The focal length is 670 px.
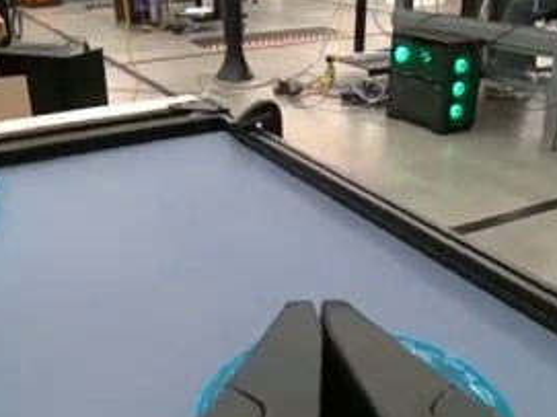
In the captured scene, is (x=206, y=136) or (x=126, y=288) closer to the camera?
(x=126, y=288)

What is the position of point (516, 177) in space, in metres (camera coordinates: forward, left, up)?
(3.292, -1.166, 0.148)

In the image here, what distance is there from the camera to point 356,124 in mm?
4133

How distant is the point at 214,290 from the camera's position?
0.488 metres

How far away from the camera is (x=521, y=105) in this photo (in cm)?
432.2

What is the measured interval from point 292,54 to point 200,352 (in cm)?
488.8

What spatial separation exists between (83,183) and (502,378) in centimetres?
48.6

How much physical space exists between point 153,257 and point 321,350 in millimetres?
468

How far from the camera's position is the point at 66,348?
41.8 centimetres

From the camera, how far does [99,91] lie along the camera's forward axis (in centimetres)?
272.7

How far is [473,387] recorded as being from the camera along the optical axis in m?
0.360

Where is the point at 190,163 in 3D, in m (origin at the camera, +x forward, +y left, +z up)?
(0.760, 0.103, 0.052)

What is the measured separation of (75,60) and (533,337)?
2.501 meters

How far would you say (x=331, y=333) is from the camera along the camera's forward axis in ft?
0.296

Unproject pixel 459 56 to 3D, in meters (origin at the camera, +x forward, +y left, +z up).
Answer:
(3.745, -1.002, 0.844)

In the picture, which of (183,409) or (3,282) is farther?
(3,282)

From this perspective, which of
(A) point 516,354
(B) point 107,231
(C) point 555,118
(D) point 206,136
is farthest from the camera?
(C) point 555,118

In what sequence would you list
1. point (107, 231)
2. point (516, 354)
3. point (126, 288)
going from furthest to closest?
point (107, 231) > point (126, 288) > point (516, 354)

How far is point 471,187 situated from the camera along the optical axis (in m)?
3.185

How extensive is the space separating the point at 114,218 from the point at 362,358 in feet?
1.840

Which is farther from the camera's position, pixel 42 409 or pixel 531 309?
pixel 531 309

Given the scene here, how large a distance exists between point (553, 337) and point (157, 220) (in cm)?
35.1

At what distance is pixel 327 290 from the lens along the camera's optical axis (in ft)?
1.598
